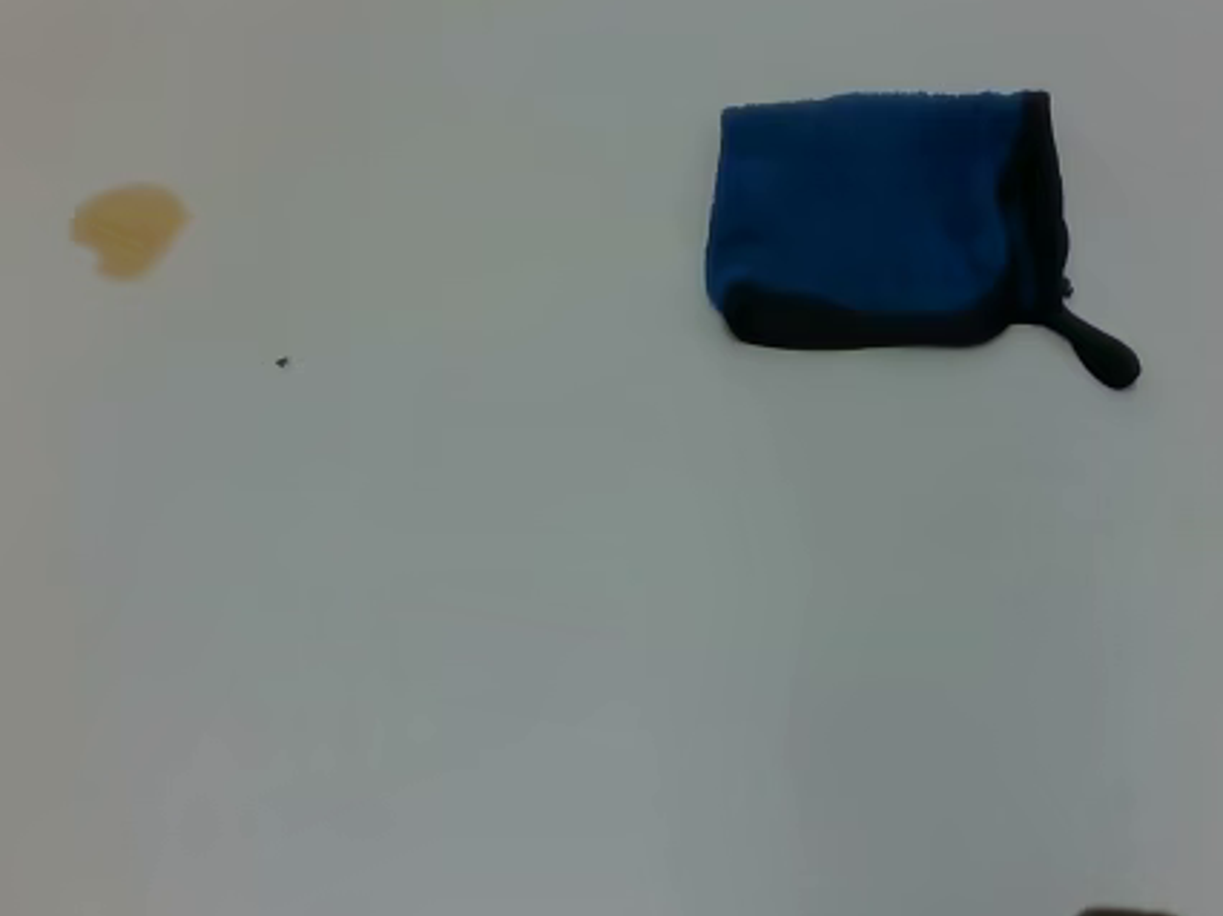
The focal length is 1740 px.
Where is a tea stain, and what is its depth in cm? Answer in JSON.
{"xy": [124, 228], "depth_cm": 63.7}
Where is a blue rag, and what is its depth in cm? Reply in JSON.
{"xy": [877, 216], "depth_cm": 62.2}
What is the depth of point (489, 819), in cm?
50.9
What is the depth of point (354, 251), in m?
0.63
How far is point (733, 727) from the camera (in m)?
0.52
